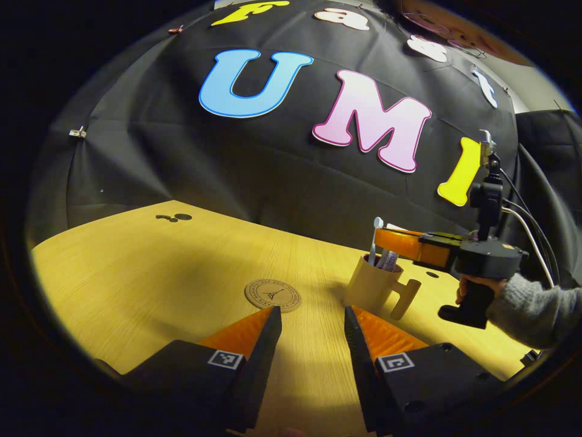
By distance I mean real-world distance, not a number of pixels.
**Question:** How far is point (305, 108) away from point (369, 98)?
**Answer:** Around 8 in.

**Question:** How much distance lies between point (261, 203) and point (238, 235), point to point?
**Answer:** approx 7 in

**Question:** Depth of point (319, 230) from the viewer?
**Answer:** 25 in or so.

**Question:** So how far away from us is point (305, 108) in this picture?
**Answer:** Its depth is about 19 in.

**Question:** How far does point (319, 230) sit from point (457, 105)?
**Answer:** Roughly 32 in in a straight line.

